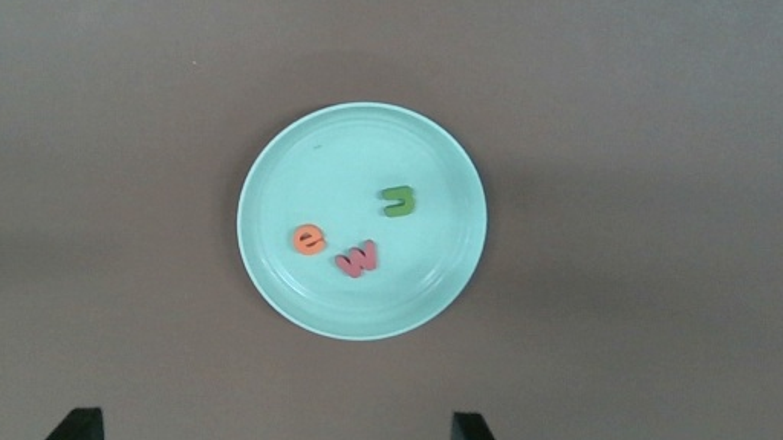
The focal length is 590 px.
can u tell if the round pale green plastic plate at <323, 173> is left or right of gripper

Right

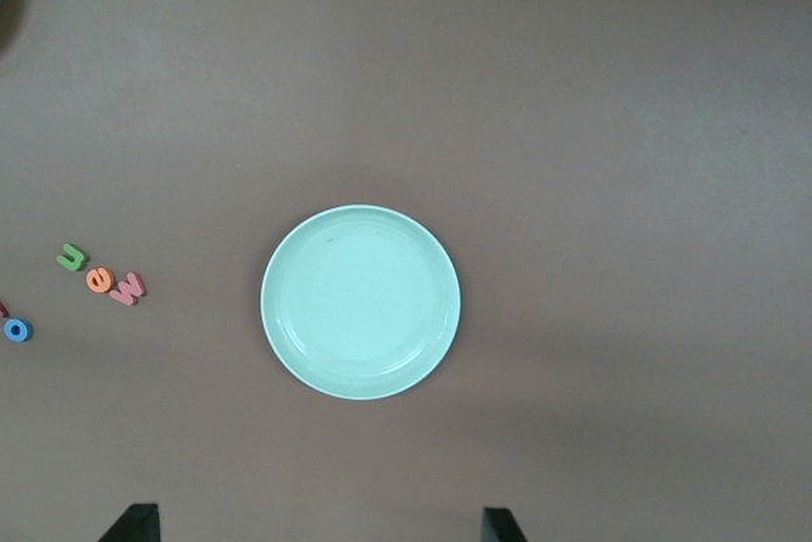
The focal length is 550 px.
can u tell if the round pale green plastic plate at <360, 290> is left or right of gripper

Right

